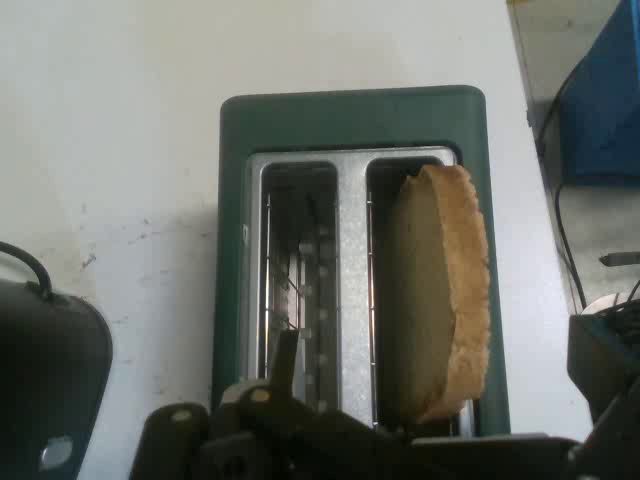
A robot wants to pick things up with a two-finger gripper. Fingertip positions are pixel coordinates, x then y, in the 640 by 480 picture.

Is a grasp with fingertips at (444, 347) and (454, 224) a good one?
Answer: No

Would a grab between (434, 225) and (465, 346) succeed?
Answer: No

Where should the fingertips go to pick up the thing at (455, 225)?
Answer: [[398, 284], [504, 282]]

